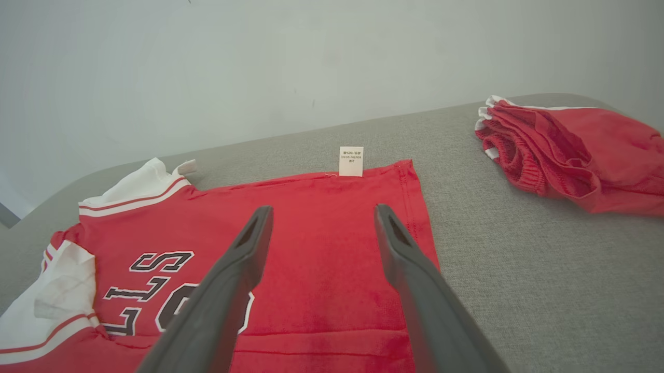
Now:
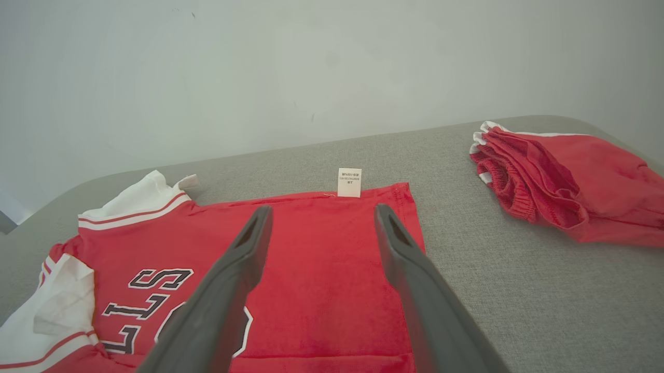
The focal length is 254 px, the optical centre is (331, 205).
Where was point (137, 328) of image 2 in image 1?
[137, 310]
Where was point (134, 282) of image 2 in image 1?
[134, 265]
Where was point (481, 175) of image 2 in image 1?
[487, 151]
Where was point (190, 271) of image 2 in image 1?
[190, 253]
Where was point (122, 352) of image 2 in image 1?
[123, 334]
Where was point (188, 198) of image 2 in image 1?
[187, 182]
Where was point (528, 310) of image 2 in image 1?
[539, 282]
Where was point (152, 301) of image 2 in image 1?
[153, 284]
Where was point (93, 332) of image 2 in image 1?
[94, 315]
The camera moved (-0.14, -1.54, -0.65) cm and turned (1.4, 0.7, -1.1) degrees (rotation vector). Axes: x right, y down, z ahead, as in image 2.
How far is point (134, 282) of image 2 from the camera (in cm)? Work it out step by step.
Same point in image 1: (134, 265)
Lens distortion: small
Without the rotation = (134, 265) rotated by (-1.4, -0.7, 1.1) degrees = (127, 268)
Shift in y = 268 - 282 = -14 px
Pixels from centre = 268 - 205 = 63 px
Depth = (focal length * move down - pixels from centre * move ahead) / shift = (254 * (-1.54) - 63 * (-0.65)) / (-14) = (-391.16 - (-40.95)) / (-14) = -350.21 / (-14) = 25.0 cm
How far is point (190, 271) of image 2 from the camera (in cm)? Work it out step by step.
Same point in image 1: (190, 253)
Lens distortion: small
Without the rotation = (190, 253) rotated by (-1.4, -0.7, 1.1) degrees = (184, 257)
Shift in y = 257 - 271 = -14 px
Pixels from centre = 257 - 205 = 52 px
Depth = (focal length * move down - pixels from centre * move ahead) / shift = (254 * (-1.54) - 52 * (-0.65)) / (-14) = (-391.16 - (-33.8)) / (-14) = -357.36 / (-14) = 25.5 cm
